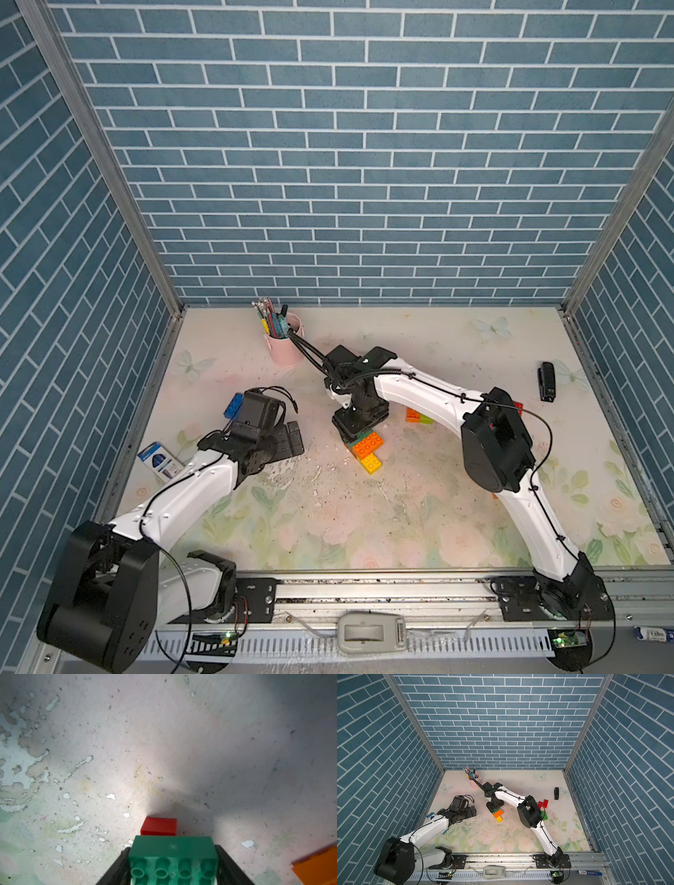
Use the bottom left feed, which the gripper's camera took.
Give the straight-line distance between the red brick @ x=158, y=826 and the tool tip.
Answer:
That's about 22 mm.
